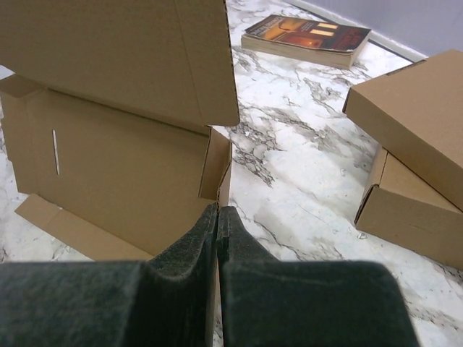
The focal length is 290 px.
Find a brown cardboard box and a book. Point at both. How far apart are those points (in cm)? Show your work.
Brown cardboard box: pixel (402, 211), depth ~ 22.8 cm
Book: pixel (320, 43), depth ~ 47.4 cm
Difference in the image plane ~ 25.1 cm
Depth difference = 47.4 - 22.8 = 24.6 cm
Total distance = sqrt(difference in the image plane**2 + depth difference**2) = sqrt(25.1**2 + 24.6**2) = 35.1 cm
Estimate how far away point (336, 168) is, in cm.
32.1
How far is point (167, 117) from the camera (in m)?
0.179
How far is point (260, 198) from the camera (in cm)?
30.3
